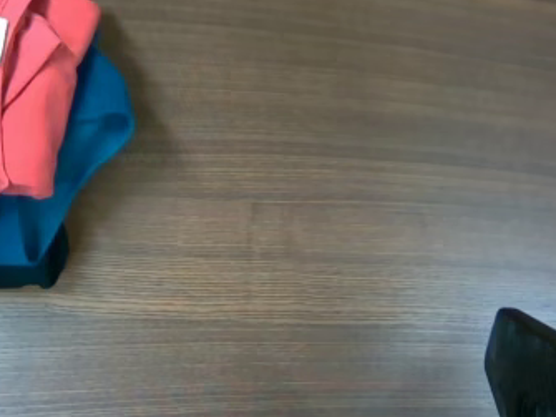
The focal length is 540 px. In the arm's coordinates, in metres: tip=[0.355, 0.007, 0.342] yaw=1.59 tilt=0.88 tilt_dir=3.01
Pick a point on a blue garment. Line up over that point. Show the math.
Blue garment: at (19, 223)
Going straight down, the gripper lands at: (147, 365)
Error right in the image ≈ -0.091 m
Error up in the image ≈ 0.084 m
Image right, in the arm's axes = (cos(yaw), sin(yaw)) = (cos(1.59), sin(1.59)) = (-0.019, 1.000)
Image up, in the arm's axes = (-sin(yaw), cos(yaw)) = (-1.000, -0.019)
Move = error right × image right + error up × image up = -0.091 × (-0.019, 1.000) + 0.084 × (-1.000, -0.019) = (-0.082, -0.093) m
Target = tip + move = (0.355, 0.007) + (-0.082, -0.093) = (0.273, -0.086) m
Distance to move = √((-0.082)² + (-0.093)²) = 0.124 m
Lined up before the move (within 0.02 m)? 0.124 ≥ 0.02, so no
